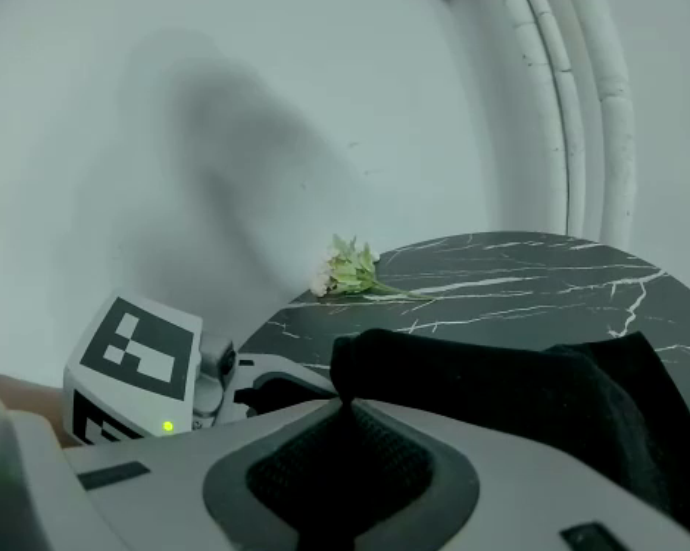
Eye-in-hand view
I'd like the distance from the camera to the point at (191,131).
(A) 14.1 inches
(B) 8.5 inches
(A) 14.1 inches
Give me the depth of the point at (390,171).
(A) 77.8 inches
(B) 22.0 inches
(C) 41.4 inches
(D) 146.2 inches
(B) 22.0 inches
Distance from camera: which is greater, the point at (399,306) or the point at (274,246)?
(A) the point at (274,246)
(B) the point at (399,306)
(A) the point at (274,246)
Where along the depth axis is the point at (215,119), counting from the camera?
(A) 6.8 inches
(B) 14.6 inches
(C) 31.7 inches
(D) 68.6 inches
(B) 14.6 inches
